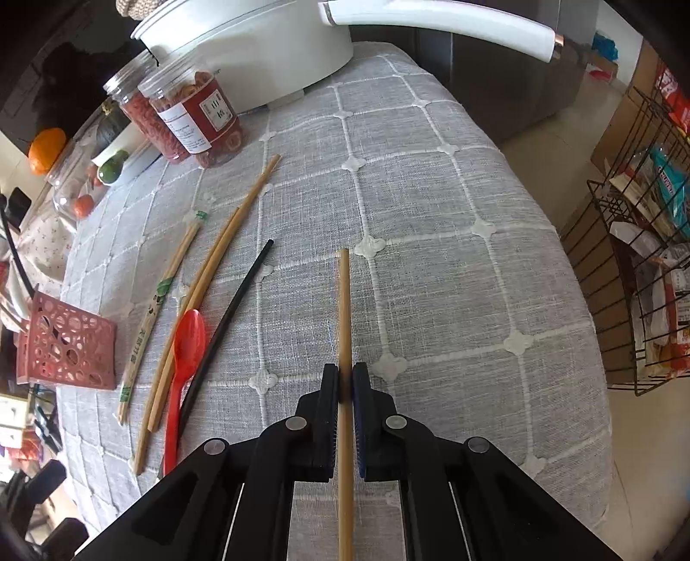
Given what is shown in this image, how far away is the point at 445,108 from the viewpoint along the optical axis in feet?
0.573

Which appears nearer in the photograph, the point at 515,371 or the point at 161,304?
the point at 515,371

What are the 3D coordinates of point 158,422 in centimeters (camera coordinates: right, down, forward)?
(-13.9, 8.8, 14.5)

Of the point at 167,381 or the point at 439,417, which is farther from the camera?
the point at 167,381

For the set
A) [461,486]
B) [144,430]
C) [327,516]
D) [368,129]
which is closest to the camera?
[461,486]

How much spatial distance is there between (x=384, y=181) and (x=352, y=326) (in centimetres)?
10.0

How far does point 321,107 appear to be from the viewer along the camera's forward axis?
20.3 cm

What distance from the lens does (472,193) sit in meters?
0.149

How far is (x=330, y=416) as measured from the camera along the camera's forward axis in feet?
0.281

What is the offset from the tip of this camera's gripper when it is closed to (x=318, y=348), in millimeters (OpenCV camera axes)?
(-17, -12, 13)

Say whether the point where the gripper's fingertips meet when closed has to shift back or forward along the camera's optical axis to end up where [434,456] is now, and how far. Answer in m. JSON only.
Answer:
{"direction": "back", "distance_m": 0.066}

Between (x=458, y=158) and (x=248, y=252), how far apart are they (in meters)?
0.163

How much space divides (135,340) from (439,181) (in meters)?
0.266

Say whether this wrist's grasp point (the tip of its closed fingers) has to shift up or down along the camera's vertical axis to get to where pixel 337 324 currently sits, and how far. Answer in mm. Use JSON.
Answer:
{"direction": "up", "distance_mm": 25}

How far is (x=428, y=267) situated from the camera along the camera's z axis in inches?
5.62

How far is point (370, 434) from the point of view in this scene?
0.077 metres

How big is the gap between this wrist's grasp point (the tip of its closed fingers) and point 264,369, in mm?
51

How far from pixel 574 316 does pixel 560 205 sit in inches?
21.51

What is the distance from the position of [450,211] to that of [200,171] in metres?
0.234

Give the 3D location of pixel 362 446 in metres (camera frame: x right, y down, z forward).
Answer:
(0.005, 0.045, 0.075)

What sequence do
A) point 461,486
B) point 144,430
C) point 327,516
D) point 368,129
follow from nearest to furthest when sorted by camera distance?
point 461,486
point 327,516
point 144,430
point 368,129

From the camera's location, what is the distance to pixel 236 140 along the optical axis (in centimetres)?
19.9

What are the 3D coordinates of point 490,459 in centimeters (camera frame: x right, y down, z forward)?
(4.2, 4.6, 6.0)

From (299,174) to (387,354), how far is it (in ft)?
0.470

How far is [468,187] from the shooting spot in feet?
0.494

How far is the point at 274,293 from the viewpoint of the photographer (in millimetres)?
158
